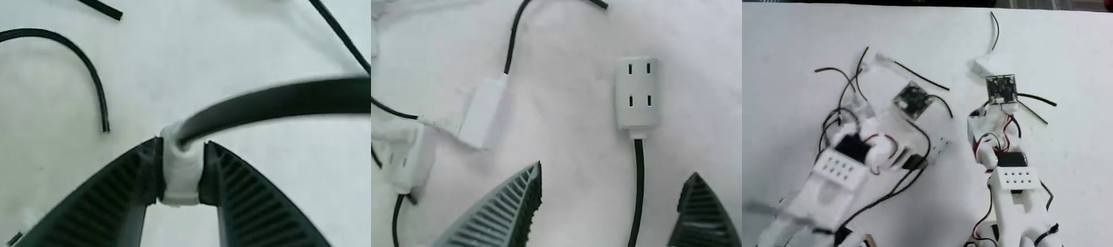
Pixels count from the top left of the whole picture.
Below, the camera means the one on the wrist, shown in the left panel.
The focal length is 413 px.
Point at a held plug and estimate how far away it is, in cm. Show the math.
Location: (180, 186)
Edges: (163, 163), (203, 162)
Size in pixels = sqrt((203 - 163)^2 + (163 - 162)^2) = 40 px
Physical size: about 1.2 cm
Distance from the camera = focal length * physical size / size in pixels = 413 * 1.2 / 40 = 12.4 cm
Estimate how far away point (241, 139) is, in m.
0.197
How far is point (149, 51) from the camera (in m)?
0.212
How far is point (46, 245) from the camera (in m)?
0.087
